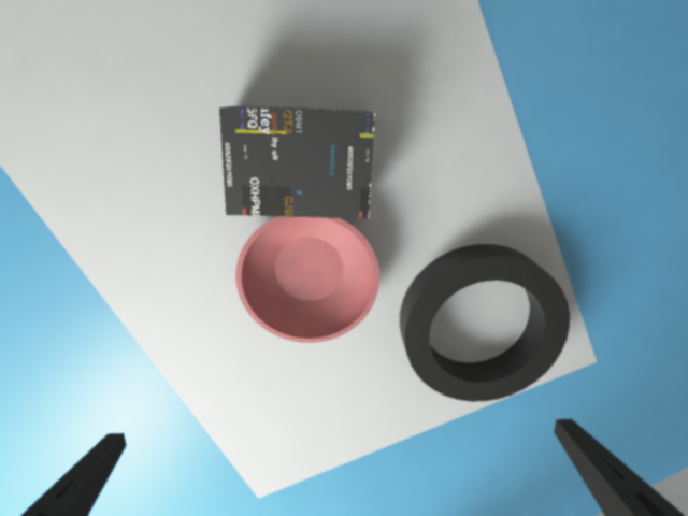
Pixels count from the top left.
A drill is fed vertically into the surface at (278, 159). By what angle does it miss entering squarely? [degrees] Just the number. 0
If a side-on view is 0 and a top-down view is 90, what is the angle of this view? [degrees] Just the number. 69
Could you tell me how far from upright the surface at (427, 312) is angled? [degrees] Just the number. 90
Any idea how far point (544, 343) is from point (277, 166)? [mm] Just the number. 206
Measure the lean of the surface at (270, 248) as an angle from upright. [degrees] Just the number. 56
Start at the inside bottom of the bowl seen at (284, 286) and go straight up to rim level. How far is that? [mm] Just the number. 18
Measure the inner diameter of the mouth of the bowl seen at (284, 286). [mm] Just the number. 82
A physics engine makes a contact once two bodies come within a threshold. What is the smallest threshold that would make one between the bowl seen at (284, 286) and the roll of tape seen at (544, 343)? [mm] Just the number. 24
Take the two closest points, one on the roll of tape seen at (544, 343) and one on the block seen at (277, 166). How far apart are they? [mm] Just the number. 62
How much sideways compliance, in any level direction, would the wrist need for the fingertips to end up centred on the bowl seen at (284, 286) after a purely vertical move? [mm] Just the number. 32
